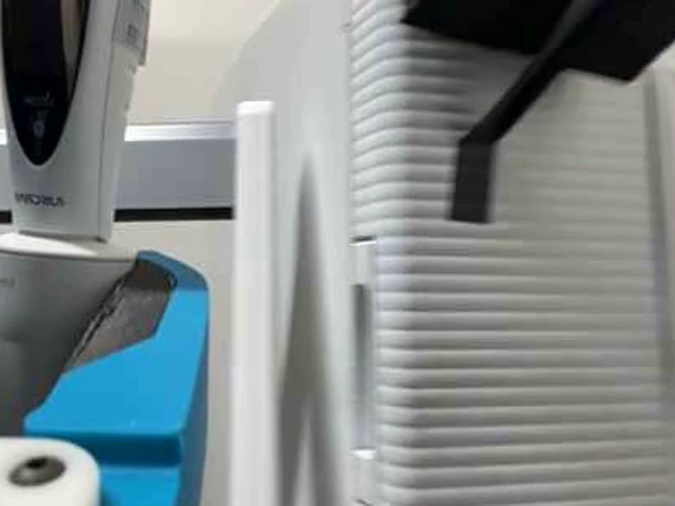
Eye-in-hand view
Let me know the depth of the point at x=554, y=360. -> 30.8 centimeters.
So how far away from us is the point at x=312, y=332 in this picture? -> 36.7 centimeters.
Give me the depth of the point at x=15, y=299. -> 11.5 centimeters.
